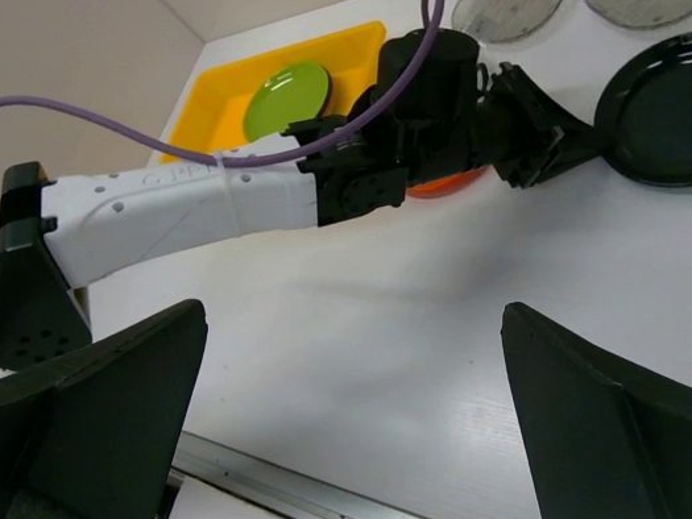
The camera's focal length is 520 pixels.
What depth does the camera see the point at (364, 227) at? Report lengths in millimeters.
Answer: ~605 mm.
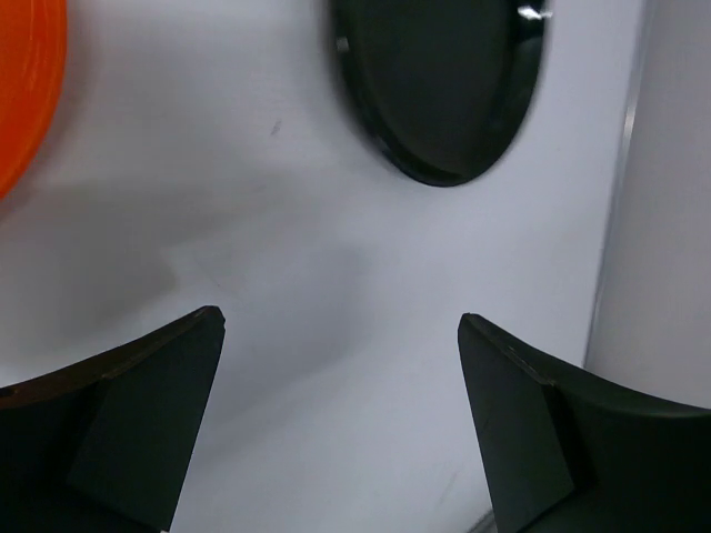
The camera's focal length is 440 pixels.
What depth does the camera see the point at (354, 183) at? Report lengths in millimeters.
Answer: ~200 mm.
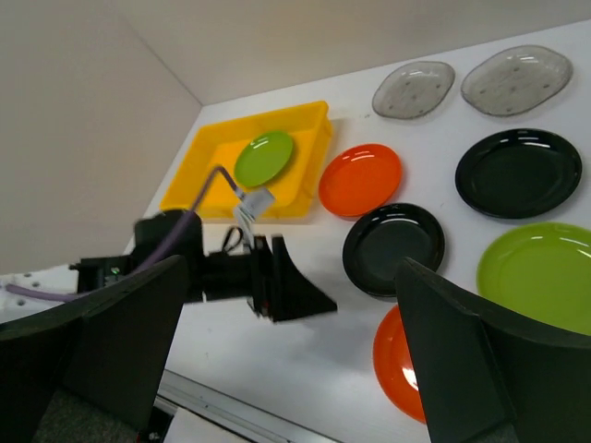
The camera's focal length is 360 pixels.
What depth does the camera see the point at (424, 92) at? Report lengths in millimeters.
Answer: ~672 mm.
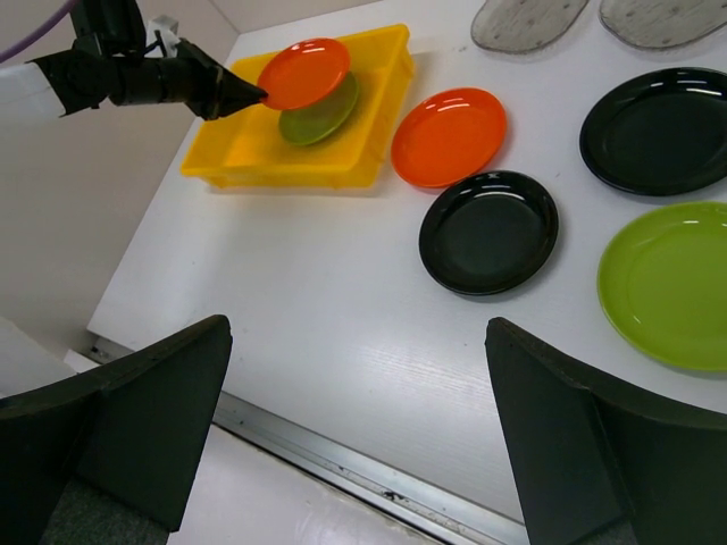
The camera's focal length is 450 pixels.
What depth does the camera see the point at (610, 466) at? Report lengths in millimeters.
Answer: ~71 mm.
